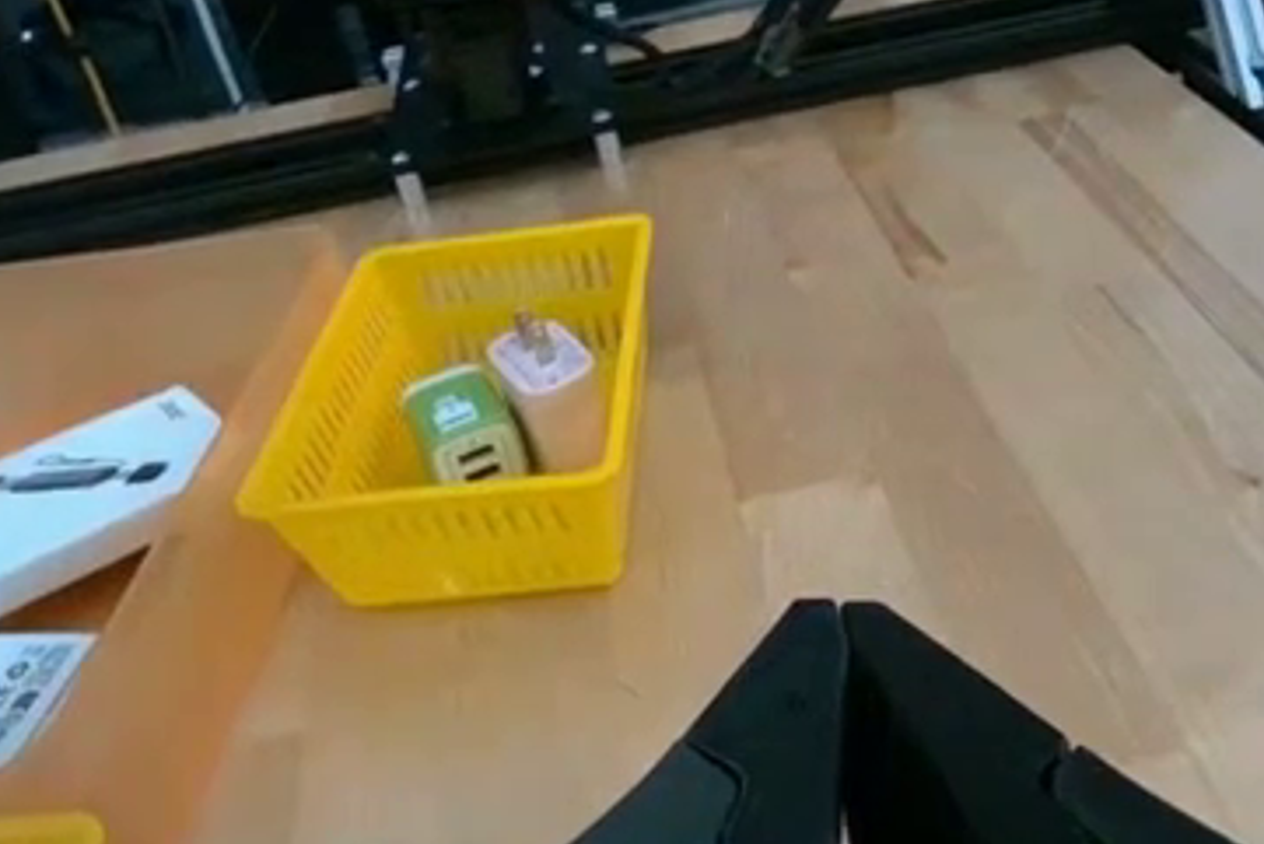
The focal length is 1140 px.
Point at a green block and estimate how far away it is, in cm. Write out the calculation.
Location: (463, 425)
Endpoints: (422, 448), (512, 410)
Apparent span = √((512 − 422)² + (448 − 410)²) = 98 px
True span ≈ 3.2 cm
Distance = focal length × true span ÷ apparent span = 1140 × 3.2 ÷ 98 = 37.2 cm
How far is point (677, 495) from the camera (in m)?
0.384
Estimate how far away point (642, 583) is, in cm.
35.3
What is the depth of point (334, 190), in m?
0.609
